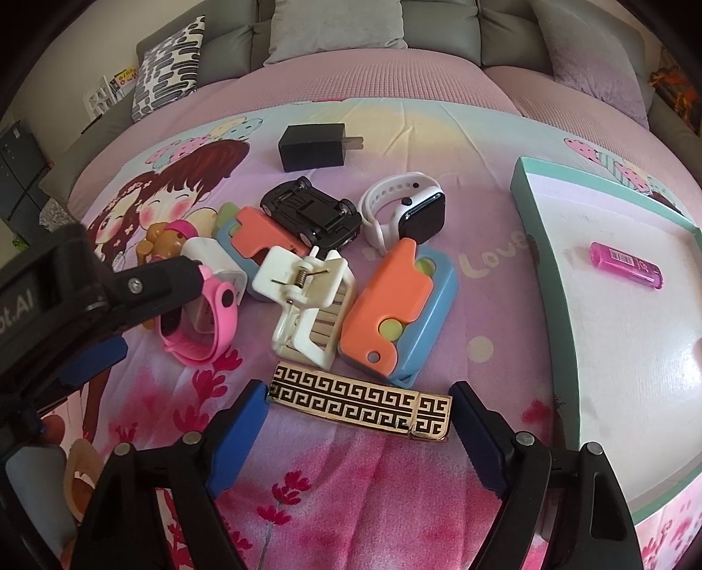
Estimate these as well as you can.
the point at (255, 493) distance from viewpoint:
4 in
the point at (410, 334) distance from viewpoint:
5 in
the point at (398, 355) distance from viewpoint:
4 in
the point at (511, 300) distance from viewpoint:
5 in
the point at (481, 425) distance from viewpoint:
3 in
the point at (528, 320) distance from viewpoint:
5 in
